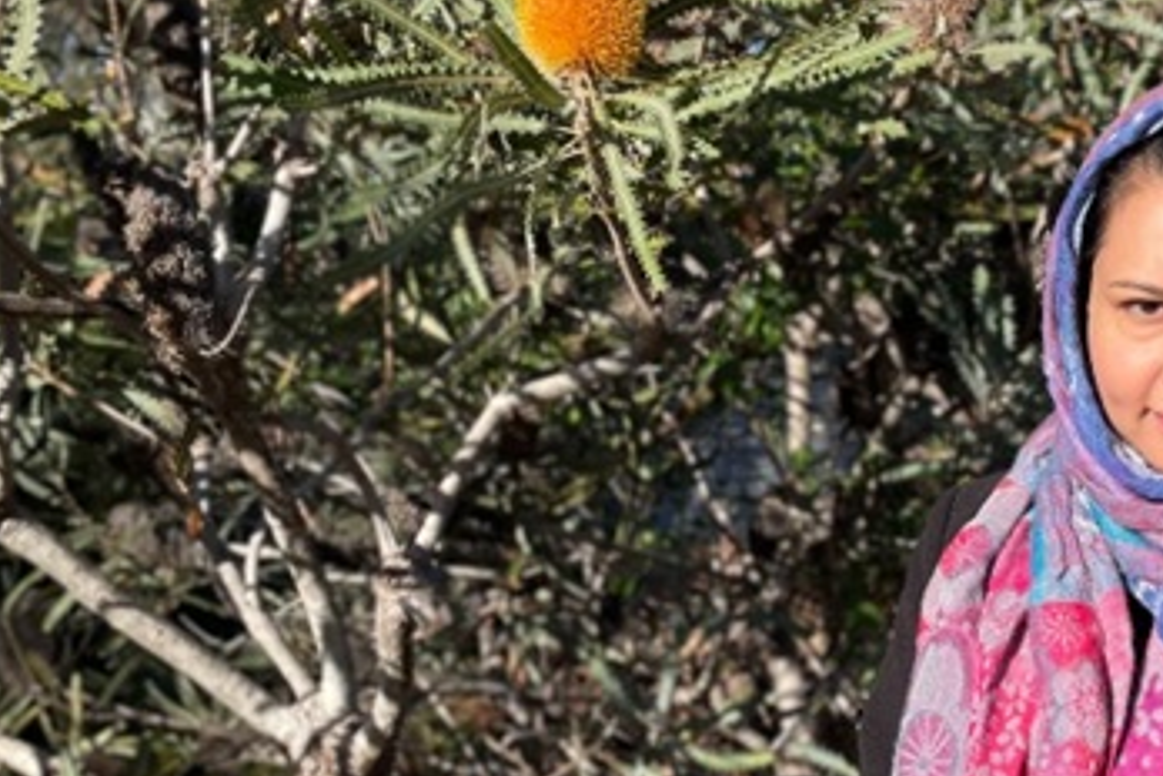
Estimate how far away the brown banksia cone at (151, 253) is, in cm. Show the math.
Edges: (82, 131), (187, 375)
True size: about 22.2 cm
Size in the image = sqrt((187 - 82)^2 + (375 - 131)^2) = 266 px
Focal length: about 1940 px
Depth = focal length * true size / size in the image = 1940 * 22.2 / 266 = 161.9 cm
